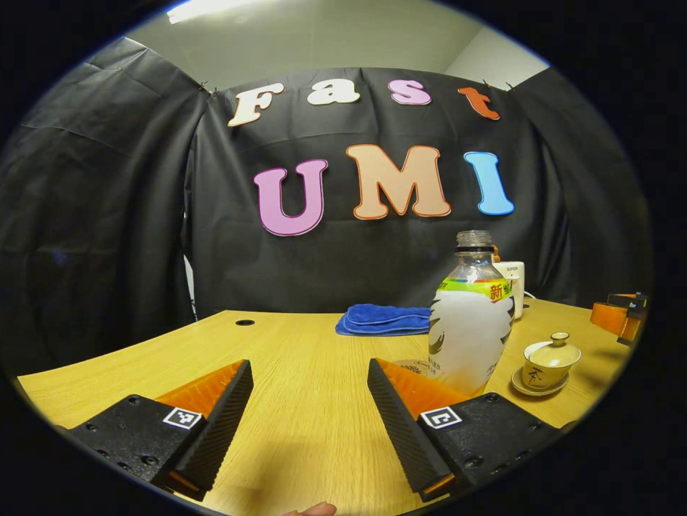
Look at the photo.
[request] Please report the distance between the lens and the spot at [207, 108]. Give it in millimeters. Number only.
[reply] 705
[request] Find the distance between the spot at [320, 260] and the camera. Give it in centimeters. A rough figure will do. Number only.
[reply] 76
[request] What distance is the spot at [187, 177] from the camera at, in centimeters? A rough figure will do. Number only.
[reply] 67
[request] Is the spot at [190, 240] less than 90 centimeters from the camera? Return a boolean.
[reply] True
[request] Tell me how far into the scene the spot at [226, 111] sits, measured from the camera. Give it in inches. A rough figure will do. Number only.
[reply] 29
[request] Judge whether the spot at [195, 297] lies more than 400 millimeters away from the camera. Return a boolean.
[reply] True
